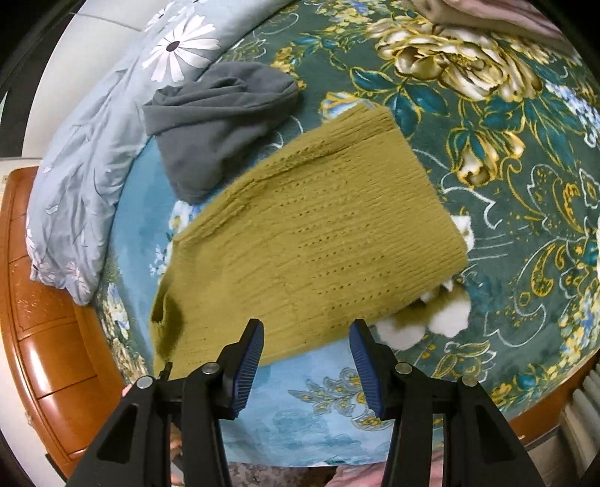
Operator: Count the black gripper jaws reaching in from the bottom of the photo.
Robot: There are two black gripper jaws.
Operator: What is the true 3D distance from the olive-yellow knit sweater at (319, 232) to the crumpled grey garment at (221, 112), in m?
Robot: 0.182 m
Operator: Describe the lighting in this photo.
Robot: Fairly even indoor lighting.
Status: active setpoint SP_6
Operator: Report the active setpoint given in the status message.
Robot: The active setpoint is SP_6.
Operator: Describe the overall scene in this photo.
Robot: A bed with a floral-patterned cover in green and blue is seen from above, with a folded olive-yellow knitted item lying in the middle and a crumpled dark grey cloth next to it. A pale grey-blue quilt with white flowers lies along the left side, near a shiny orange-brown wooden panel. Two black gripper jaws reach in from the bottom edge.
